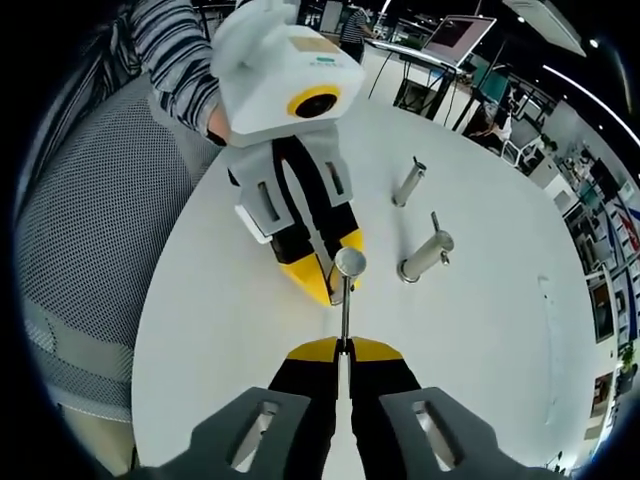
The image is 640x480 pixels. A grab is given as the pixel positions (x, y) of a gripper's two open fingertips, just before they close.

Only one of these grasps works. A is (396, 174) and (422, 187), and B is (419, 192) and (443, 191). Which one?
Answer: A

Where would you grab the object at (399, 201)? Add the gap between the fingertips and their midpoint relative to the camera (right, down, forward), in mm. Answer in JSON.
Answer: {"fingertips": [[395, 176], [423, 188]], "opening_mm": 36, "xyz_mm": [89, -74, 229]}

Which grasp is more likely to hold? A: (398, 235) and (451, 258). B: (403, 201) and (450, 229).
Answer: A

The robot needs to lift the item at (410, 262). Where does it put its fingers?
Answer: [[406, 242], [445, 272]]

